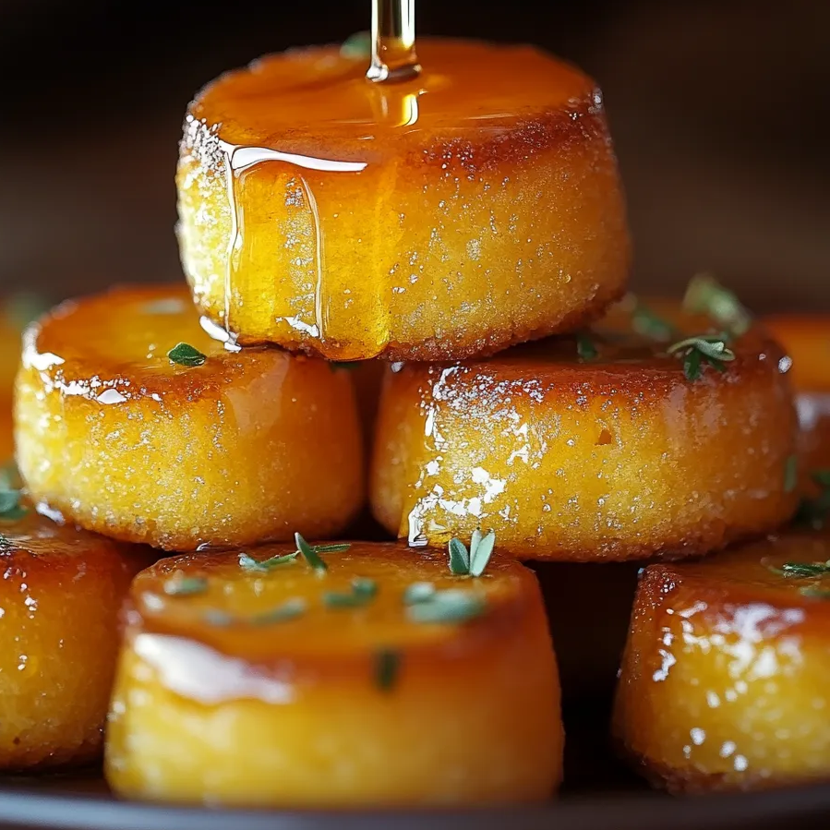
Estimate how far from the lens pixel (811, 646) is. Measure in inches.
9.6

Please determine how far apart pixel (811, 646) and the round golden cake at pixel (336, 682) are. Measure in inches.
2.3

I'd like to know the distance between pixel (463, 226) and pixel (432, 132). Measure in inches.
0.5

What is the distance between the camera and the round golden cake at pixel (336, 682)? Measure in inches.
8.8

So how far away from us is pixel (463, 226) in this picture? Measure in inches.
10.2

